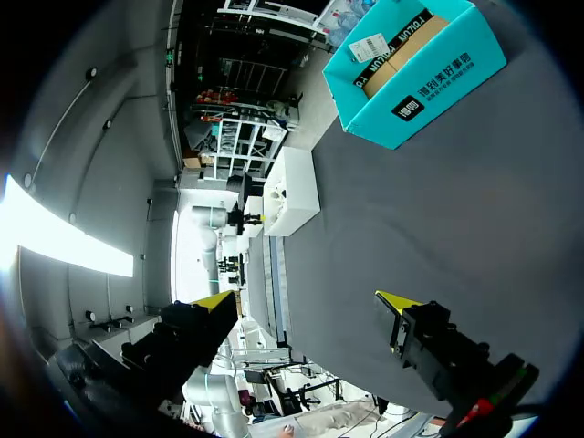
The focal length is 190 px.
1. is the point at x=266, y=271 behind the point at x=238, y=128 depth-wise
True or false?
false
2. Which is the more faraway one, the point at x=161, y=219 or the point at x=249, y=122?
the point at x=161, y=219
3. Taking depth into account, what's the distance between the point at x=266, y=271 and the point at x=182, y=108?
approx. 12.5ft
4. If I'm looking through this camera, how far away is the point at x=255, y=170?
approx. 16.9ft
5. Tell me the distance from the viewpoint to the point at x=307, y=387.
approx. 7.6ft
